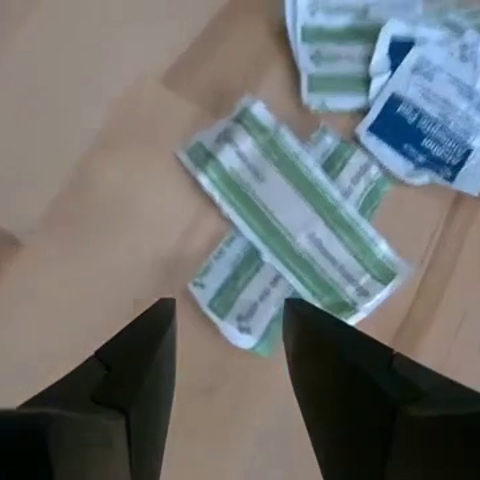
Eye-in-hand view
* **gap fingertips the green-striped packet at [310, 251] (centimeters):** 5.2
